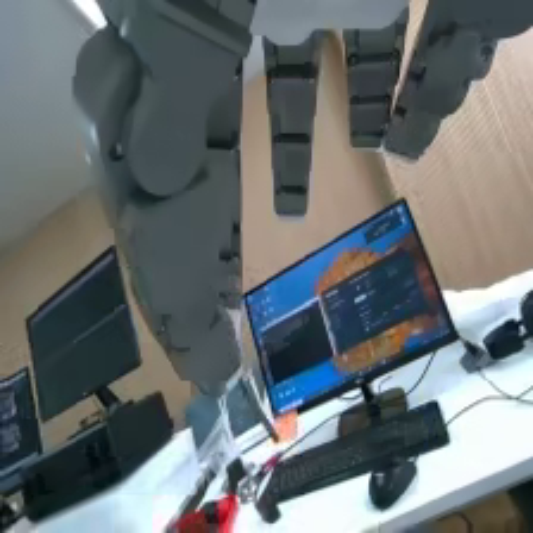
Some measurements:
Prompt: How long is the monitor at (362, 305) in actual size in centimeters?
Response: 53.2 centimetres

